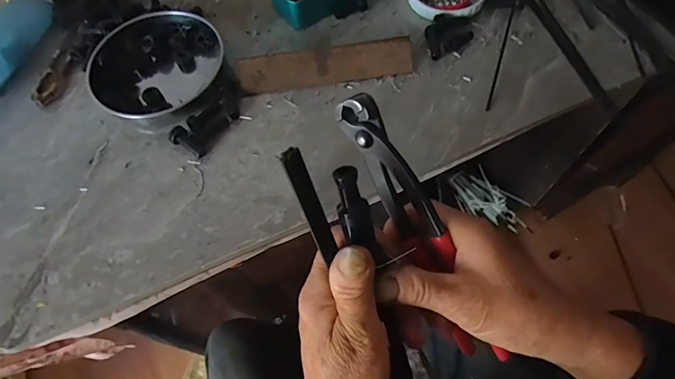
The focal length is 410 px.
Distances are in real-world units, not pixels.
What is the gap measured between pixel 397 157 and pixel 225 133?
226 mm

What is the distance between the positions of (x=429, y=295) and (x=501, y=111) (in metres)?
0.243

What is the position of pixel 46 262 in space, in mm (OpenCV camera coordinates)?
(-254, 64, 359)

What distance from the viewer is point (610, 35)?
44.2 centimetres

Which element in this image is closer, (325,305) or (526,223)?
(325,305)

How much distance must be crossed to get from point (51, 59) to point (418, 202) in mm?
478

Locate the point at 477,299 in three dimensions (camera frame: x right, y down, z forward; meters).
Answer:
(0.080, 0.062, 0.233)

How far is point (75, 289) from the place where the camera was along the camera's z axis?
0.348 m

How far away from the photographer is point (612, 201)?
46.81 inches

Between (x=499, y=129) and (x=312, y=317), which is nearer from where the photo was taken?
(x=312, y=317)

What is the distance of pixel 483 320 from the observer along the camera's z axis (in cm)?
23.2

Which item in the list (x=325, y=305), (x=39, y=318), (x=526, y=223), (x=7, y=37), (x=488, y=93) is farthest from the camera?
(x=526, y=223)

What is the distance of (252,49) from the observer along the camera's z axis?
1.536ft

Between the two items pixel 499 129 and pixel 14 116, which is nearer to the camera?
pixel 499 129

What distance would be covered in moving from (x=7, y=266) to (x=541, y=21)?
23.03 inches

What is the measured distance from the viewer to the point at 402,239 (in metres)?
0.276

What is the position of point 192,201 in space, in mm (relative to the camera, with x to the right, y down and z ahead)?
(-134, 11, 379)

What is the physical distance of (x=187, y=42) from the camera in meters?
0.469

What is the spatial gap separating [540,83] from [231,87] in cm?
31.9

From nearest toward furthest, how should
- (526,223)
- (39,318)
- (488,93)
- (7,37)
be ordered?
(39,318) < (488,93) < (7,37) < (526,223)

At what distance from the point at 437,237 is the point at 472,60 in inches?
10.29

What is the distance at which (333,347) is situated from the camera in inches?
8.89

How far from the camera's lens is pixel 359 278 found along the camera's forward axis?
222mm
